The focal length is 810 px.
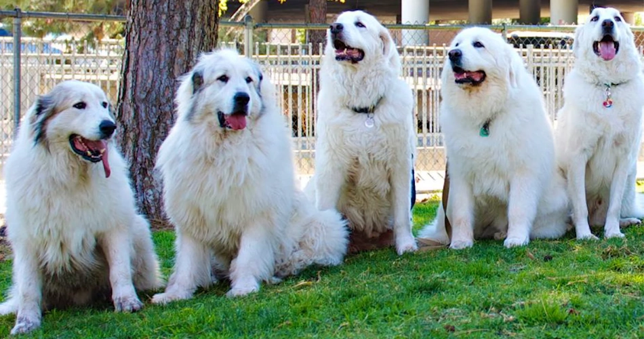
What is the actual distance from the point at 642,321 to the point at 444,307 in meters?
0.92

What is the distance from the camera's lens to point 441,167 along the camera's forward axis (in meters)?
11.6

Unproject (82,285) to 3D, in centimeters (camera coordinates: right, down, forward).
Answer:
(-144, 69, 485)

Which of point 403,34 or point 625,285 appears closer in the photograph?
point 625,285

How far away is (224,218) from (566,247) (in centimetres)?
241

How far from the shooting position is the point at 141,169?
23.8ft

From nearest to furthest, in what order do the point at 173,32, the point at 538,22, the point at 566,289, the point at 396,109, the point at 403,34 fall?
1. the point at 566,289
2. the point at 396,109
3. the point at 173,32
4. the point at 403,34
5. the point at 538,22

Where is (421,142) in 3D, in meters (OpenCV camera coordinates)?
(1.43, -0.38, 11.59)

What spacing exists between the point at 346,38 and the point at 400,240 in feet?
4.93

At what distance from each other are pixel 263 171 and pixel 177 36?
2.59m

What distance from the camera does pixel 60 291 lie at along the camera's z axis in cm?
485

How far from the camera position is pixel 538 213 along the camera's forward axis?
20.0ft

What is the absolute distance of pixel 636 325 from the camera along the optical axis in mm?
3594

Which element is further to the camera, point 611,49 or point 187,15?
point 187,15

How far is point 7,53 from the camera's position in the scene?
401 inches

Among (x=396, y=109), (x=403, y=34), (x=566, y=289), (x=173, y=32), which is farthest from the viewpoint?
(x=403, y=34)

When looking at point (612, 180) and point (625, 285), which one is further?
point (612, 180)

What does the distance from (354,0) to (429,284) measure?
1084 inches

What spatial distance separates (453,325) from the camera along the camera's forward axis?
147 inches

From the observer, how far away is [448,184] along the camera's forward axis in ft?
20.5

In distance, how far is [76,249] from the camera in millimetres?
4555

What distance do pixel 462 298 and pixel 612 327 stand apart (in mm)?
788

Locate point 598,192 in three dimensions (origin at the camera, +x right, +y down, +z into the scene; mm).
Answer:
(2195, 180, 6410)
